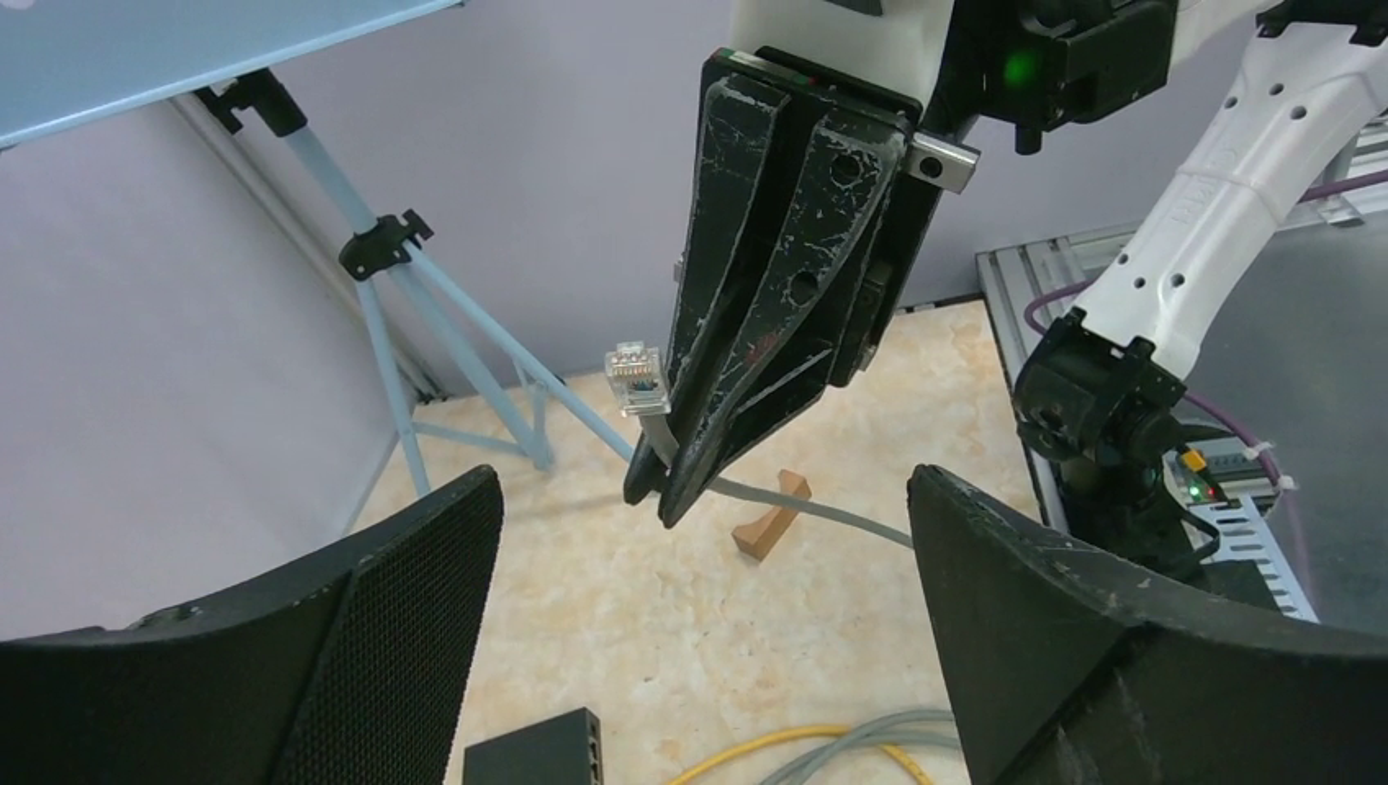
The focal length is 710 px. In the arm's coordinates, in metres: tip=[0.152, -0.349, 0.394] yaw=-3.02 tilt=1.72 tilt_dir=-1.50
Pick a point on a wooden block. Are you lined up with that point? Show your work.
Wooden block: at (758, 535)
Where the gripper would land, going straight down: below the picture
Offset right in the picture ≈ -0.086 m
Offset up in the picture ≈ 0.257 m
Picture right, in the arm's axes = (cos(yaw), sin(yaw)) = (cos(-3.02), sin(-3.02)) = (-0.993, -0.121)
Picture up, in the arm's axes = (-sin(yaw), cos(yaw)) = (0.121, -0.993)
Move = offset right * picture right + offset up * picture up = -0.086 * (-0.993, -0.121) + 0.257 * (0.121, -0.993) = (0.116, -0.245) m
New position = tip + move = (0.152, -0.349) + (0.116, -0.245) = (0.268, -0.594) m
Length of the move = sqrt(0.116^2 + (-0.245)^2) = 0.271 m
Lined up (within 0.02 m)? 0.271 >= 0.02, so no
